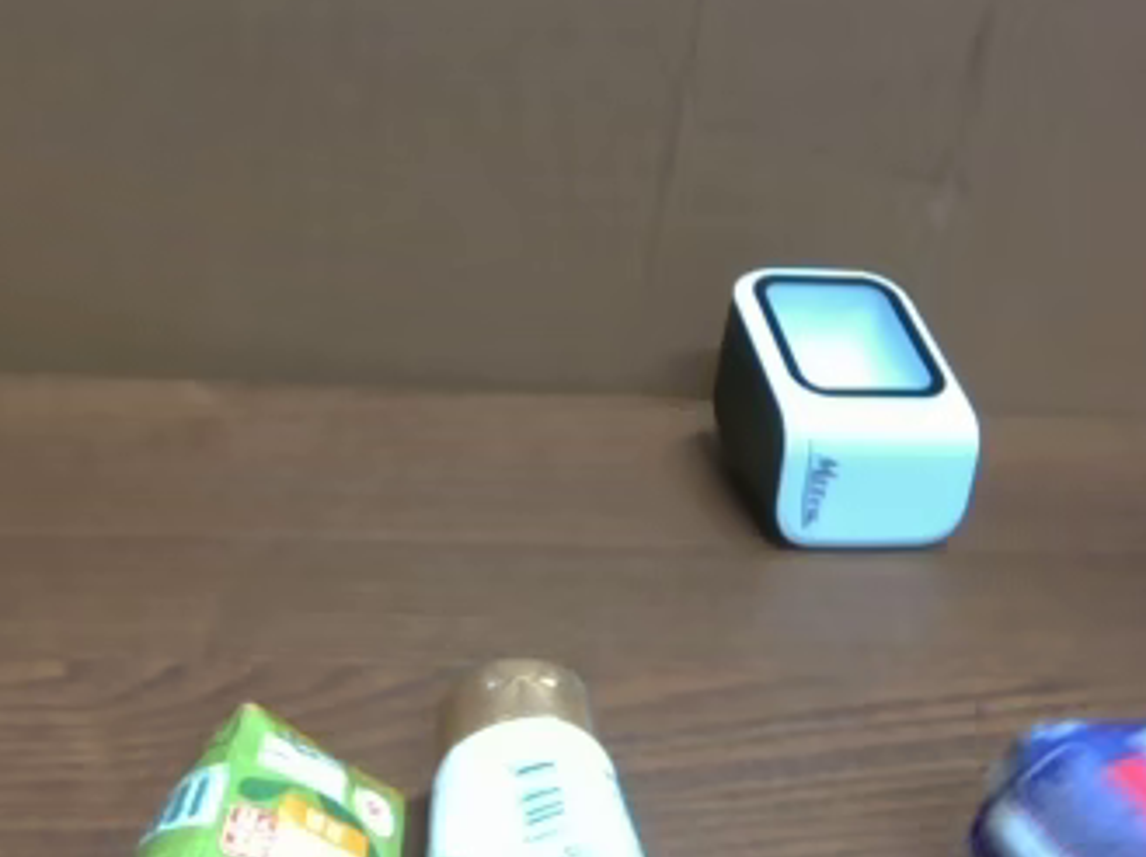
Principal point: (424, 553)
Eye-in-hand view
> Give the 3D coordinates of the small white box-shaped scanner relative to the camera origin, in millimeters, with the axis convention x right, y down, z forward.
178, -63, 479
